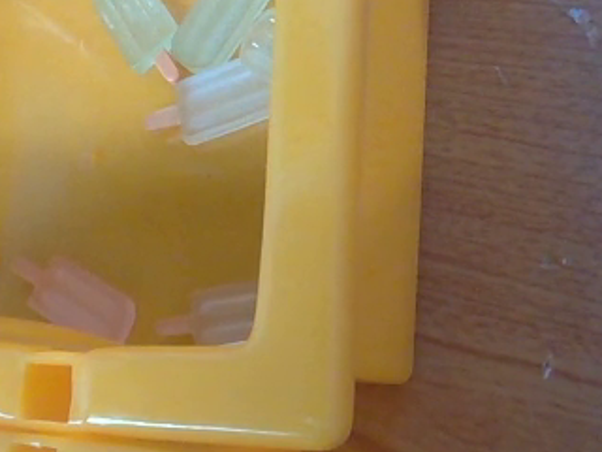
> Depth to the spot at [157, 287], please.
17.0 centimetres
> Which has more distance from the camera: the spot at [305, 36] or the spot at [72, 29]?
The spot at [72, 29]
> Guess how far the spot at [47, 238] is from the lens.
18.8 centimetres
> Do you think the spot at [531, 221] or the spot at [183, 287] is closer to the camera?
The spot at [531, 221]
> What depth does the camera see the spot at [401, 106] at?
14.3 centimetres
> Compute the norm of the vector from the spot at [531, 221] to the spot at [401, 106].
3.3 centimetres
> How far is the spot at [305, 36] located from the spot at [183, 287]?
8.9 centimetres
